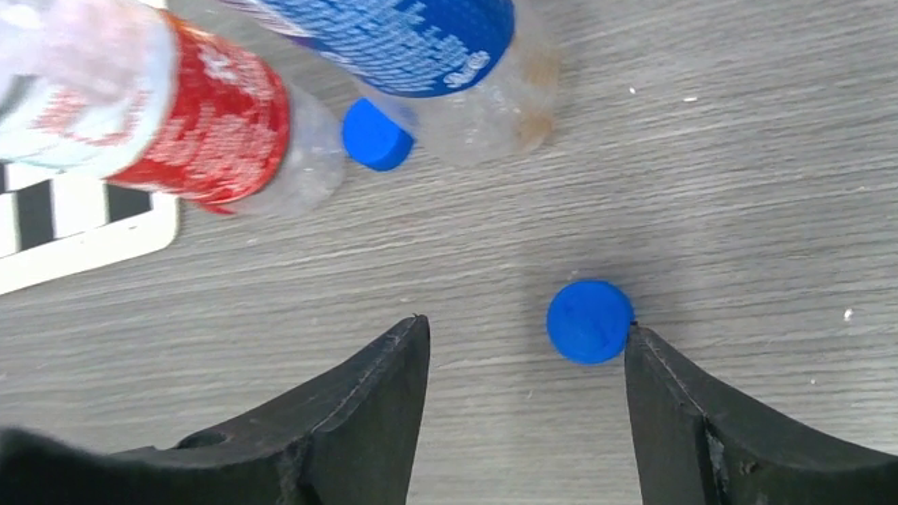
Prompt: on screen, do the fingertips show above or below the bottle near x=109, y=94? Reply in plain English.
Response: The fingertips appear below the bottle near x=109, y=94 in the photo.

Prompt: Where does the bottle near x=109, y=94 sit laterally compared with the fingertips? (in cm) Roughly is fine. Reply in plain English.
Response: Lining my fingers up with the bottle near x=109, y=94 takes a sideways move of 11 cm left.

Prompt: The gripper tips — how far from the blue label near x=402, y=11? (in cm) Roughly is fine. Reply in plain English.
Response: Measured at the fingertips, my distance to the blue label near x=402, y=11 is 8 cm.

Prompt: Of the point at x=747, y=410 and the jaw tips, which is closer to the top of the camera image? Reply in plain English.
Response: The jaw tips are closer to the top edge than the point at x=747, y=410.

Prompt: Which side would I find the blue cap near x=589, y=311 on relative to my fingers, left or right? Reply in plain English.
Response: To line up with the blue cap near x=589, y=311, the gripper must shift right.

